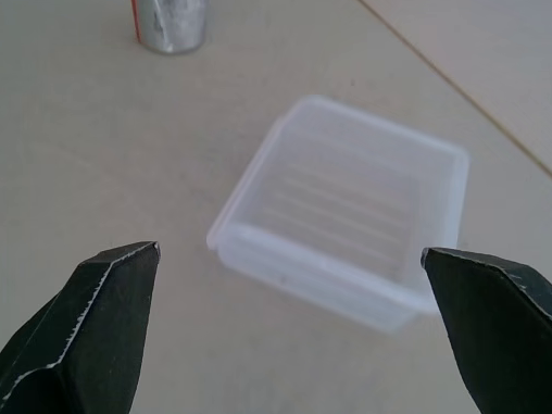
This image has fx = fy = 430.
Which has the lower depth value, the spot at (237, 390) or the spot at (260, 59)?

The spot at (237, 390).

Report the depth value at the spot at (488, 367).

Around 7.9 cm.

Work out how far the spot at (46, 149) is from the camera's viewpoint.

Around 24.9 cm.

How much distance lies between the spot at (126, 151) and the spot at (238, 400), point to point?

Around 15.8 cm.

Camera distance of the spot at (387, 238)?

Around 24.6 cm.

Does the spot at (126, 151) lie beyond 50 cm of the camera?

No.

